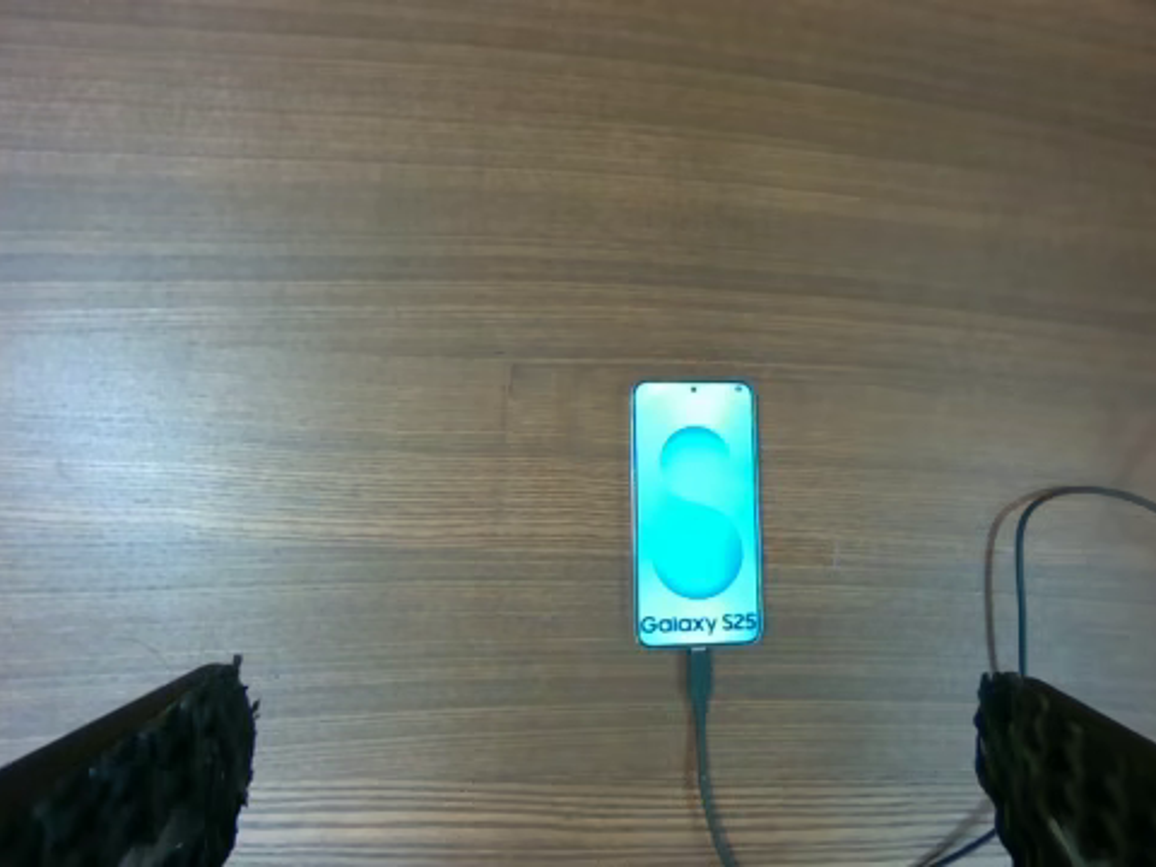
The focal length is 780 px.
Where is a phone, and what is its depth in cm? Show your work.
Pixel: (694, 417)
Edges: (693, 384), (700, 646)
Apparent span = sqrt((700 - 693)**2 + (646 - 384)**2) = 262 px
True span ~ 14.4 cm
Distance from the camera = focal length * true span / apparent span = 780 * 14.4 / 262 = 42.9 cm
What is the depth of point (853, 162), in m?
0.481
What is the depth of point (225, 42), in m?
0.427
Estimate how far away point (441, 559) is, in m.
0.414
